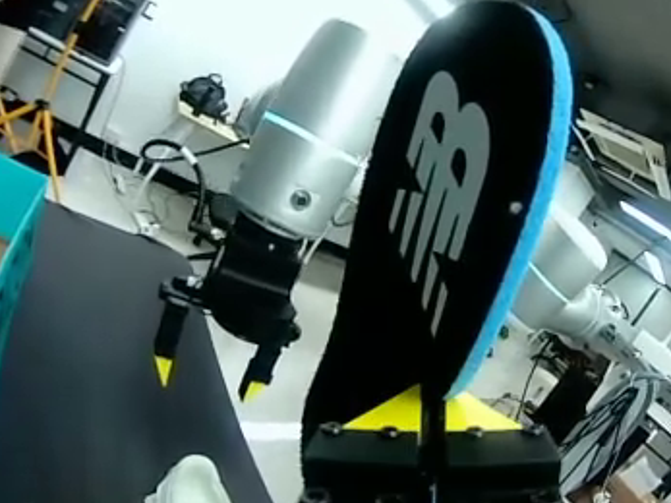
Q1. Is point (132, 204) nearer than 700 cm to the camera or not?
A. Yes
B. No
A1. A

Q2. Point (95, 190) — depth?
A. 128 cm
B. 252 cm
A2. B

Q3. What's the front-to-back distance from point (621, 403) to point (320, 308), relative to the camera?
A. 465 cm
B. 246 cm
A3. B

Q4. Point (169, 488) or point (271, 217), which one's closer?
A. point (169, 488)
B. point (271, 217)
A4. B

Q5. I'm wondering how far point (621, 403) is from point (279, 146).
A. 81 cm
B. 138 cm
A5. A

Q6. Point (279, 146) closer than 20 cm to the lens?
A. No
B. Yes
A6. A

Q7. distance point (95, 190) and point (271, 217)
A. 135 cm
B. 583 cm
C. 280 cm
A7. C

